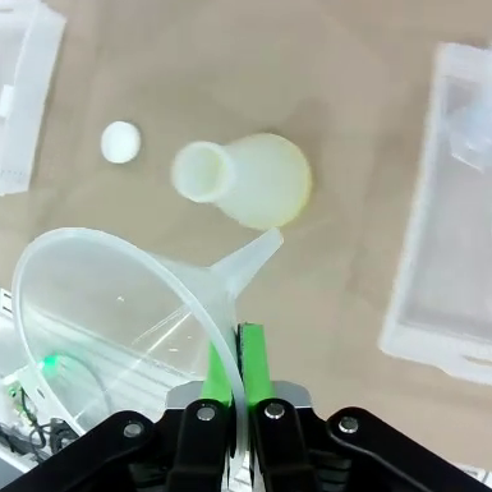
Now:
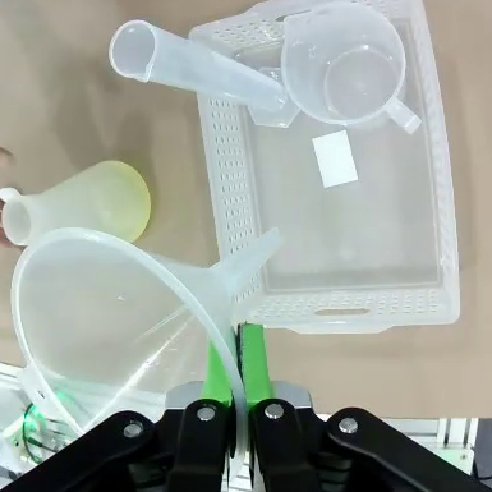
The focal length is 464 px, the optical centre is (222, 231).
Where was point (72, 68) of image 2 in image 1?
[252, 22]
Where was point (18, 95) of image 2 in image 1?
[171, 27]
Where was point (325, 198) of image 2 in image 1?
[489, 249]
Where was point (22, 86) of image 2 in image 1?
[180, 19]
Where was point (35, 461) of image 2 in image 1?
[26, 417]
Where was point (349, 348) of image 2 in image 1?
[460, 396]
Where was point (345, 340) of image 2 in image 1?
[460, 388]
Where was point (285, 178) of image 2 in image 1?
[460, 217]
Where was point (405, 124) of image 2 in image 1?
out of view
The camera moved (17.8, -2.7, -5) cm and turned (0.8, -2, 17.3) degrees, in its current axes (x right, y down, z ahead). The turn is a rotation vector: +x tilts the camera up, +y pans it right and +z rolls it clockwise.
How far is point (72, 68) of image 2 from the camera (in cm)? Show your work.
Same point in image 1: (252, 22)
Lens distortion: too large to triangulate
Depth by eye ≈ 56.8 cm
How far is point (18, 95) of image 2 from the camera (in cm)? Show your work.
Same point in image 1: (171, 27)
Lens distortion: too large to triangulate
Depth by eye ≈ 61.5 cm
